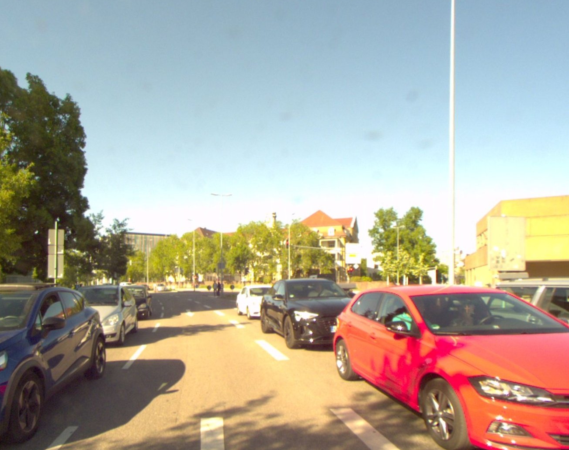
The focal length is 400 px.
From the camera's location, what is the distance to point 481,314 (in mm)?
5284

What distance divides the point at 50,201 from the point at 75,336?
25677 mm

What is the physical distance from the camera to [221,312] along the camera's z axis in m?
21.5

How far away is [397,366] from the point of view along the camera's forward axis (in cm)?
433

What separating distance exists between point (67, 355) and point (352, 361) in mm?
3841

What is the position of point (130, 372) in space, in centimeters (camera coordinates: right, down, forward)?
(-297, 279, 689)

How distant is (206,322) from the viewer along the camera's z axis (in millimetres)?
16374

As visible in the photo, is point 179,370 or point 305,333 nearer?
point 179,370

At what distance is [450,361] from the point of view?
373 centimetres

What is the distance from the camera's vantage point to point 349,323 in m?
6.11

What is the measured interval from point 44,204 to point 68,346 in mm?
28588

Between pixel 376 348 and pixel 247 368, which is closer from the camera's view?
pixel 376 348

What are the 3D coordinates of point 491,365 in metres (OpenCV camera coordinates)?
(1.71, 1.22, 3.63)

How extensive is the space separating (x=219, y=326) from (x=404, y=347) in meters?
11.3

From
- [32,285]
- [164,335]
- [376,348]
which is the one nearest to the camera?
[376,348]

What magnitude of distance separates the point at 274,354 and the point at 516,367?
5877mm

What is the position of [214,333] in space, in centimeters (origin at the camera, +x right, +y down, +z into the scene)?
(-236, 354, 1244)

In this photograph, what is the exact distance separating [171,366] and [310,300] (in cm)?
446

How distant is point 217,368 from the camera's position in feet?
24.1

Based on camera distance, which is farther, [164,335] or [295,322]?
[164,335]

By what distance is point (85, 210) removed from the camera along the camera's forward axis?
29738 mm

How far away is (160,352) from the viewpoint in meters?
9.14

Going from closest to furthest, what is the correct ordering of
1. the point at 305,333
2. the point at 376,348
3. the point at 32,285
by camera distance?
the point at 376,348, the point at 305,333, the point at 32,285
